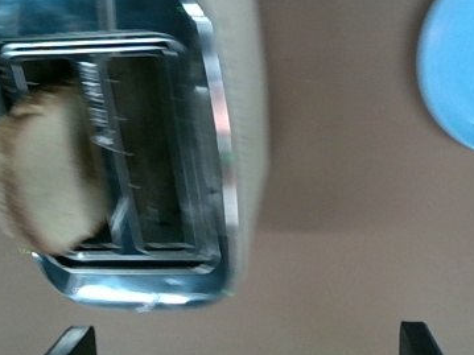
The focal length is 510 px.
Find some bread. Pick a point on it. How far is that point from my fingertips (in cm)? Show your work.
Where the fingertips would meet: at (251, 334), depth ~ 16.4 cm
Bread: at (44, 178), depth ~ 29.8 cm
Forward = object depth - fingertip depth = 29.8 - 16.4 = 13.4 cm
Right of the fingertips ~ -13.0 cm
Down from the fingertips ~ -4.0 cm
Total distance = sqrt(forward**2 + right**2 + down**2) = sqrt(13.4**2 + (-13.0)**2 + (-4.0)**2) = 19.1 cm
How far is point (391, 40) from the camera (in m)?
0.456
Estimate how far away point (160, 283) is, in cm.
36.4
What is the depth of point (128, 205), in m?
0.341
